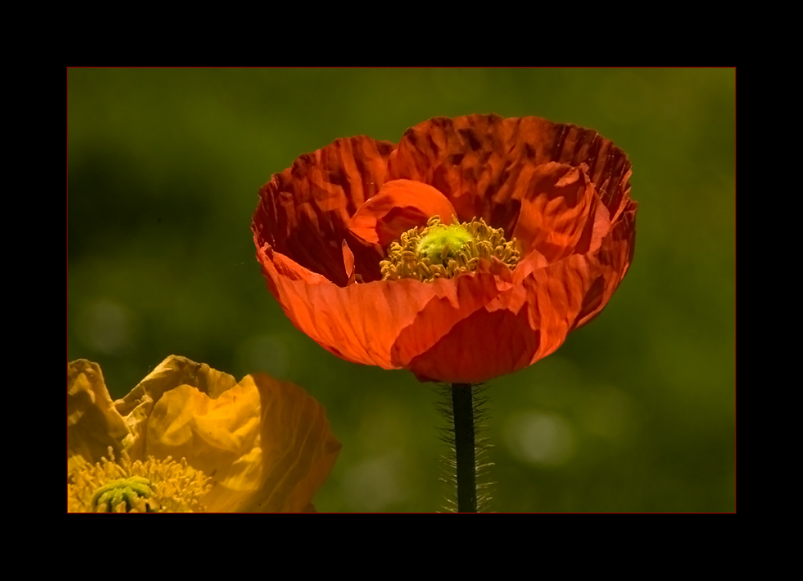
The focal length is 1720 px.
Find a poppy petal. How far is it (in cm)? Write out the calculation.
Pixel: (320, 202)
Opposite edges: (280, 251), (372, 139)
Size in pixels = sqrt((372 - 280)^2 + (251 - 139)^2) = 145 px
True size ≈ 3.1 cm
Distance = focal length * true size / size in pixels = 1720 * 3.1 / 145 = 36.8 cm
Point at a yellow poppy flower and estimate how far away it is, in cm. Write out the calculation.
Pixel: (194, 442)
Opposite edges: (69, 437), (339, 447)
Size in pixels = sqrt((339 - 69)^2 + (447 - 437)^2) = 270 px
True size ≈ 5.3 cm
Distance = focal length * true size / size in pixels = 1720 * 5.3 / 270 = 33.8 cm
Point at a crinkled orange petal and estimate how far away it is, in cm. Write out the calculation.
Pixel: (373, 310)
Opposite edges: (279, 303), (508, 286)
Size in pixels = sqrt((508 - 279)^2 + (303 - 286)^2) = 230 px
True size ≈ 4.3 cm
Distance = focal length * true size / size in pixels = 1720 * 4.3 / 230 = 32.2 cm
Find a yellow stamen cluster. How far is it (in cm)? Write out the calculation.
Pixel: (136, 486)
Opposite edges: (67, 488), (209, 486)
Size in pixels = sqrt((209 - 67)^2 + (488 - 486)^2) = 142 px
True size ≈ 2.8 cm
Distance = focal length * true size / size in pixels = 1720 * 2.8 / 142 = 33.9 cm
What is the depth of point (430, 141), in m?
0.370
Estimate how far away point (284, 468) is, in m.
0.331
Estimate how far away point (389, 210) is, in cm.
37.6
